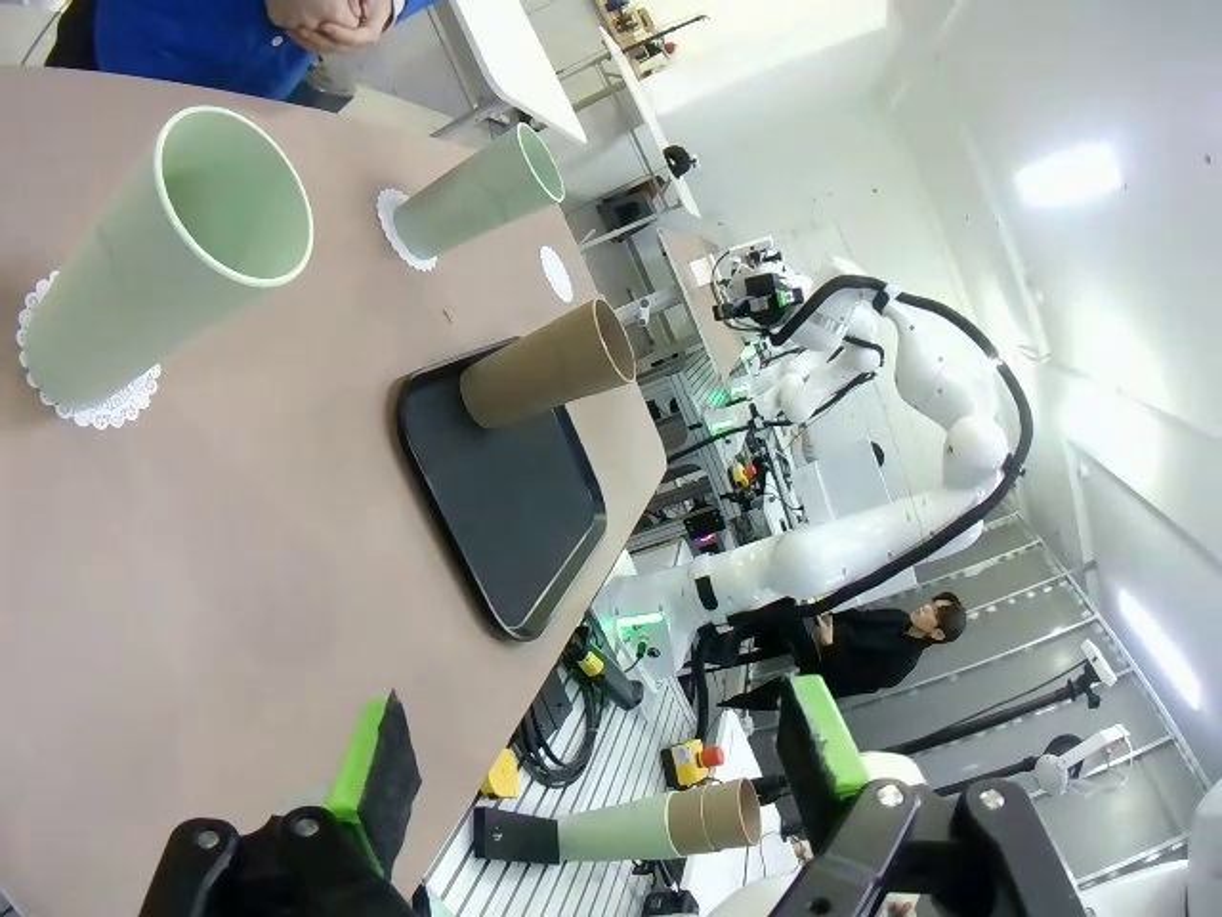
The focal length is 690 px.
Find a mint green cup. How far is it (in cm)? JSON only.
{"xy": [201, 191], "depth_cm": 25.6}
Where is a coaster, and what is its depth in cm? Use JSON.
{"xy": [121, 409], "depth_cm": 30.9}
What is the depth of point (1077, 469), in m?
3.849
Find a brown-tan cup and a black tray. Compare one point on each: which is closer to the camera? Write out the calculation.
Brown-tan cup: pixel (579, 354), depth ≈ 60.0 cm
Black tray: pixel (516, 495), depth ≈ 69.2 cm
Depths: 60.0 < 69.2
Closer: brown-tan cup
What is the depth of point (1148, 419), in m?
2.802
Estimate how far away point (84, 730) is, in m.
0.235
